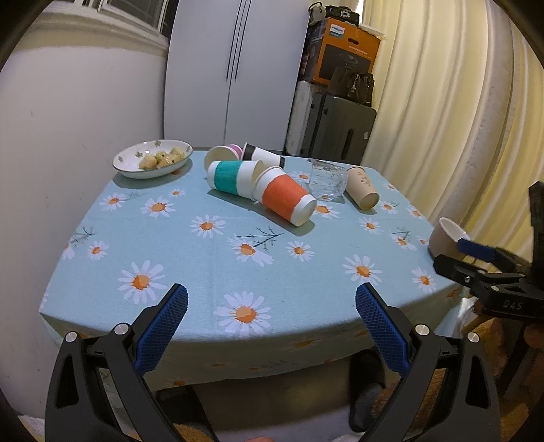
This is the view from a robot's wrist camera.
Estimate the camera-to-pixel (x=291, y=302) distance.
Somewhere near 0.235 metres.
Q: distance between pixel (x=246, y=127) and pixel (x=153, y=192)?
approx 1.377 metres
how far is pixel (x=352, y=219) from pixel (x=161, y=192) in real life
Estimated: 0.376 metres.
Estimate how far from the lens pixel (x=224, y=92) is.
That's 1.296 metres.
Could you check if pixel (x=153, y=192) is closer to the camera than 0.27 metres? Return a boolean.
false
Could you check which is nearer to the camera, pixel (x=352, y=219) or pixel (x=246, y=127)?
Pixel (x=352, y=219).
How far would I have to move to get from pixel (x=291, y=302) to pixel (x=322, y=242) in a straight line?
~0.127 metres
